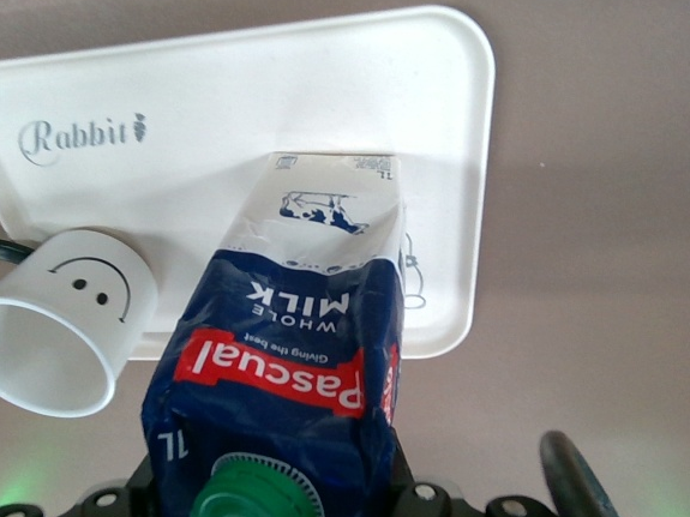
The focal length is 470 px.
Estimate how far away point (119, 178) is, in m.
0.29
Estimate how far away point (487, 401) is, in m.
0.37
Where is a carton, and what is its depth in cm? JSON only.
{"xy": [293, 336], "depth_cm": 13.8}
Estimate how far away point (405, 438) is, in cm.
40.7
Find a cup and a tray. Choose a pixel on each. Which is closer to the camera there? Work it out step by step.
Cup: at (55, 336), depth ~ 29.8 cm
Tray: at (223, 118), depth ~ 26.3 cm
Depths: 26.3 < 29.8
Closer to the camera: tray
